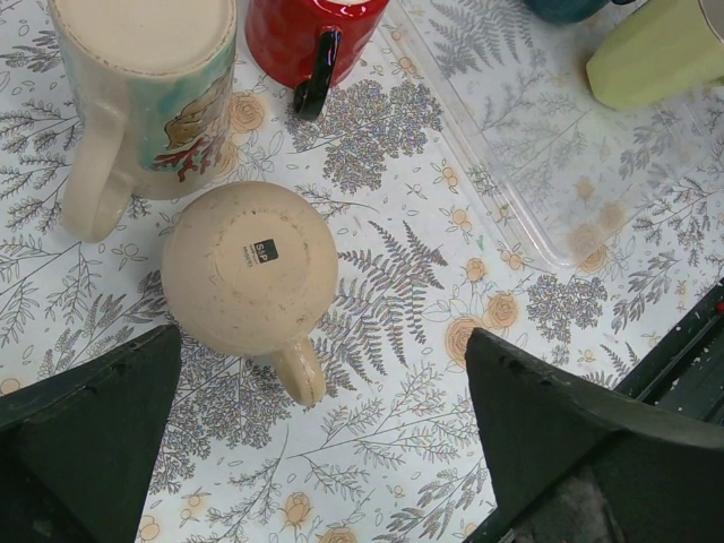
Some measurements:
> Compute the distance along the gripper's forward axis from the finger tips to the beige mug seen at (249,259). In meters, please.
roughly 0.083 meters
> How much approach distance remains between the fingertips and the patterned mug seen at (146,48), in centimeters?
roughly 11.5 centimeters
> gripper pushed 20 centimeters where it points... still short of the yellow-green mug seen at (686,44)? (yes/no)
yes
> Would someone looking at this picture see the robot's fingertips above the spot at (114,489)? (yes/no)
yes
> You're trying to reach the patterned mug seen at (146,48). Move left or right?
left
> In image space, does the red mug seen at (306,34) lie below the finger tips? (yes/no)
no
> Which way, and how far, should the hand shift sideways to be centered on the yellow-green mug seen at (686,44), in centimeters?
26.6 centimeters right
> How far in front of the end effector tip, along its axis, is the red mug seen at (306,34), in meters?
roughly 0.229 meters
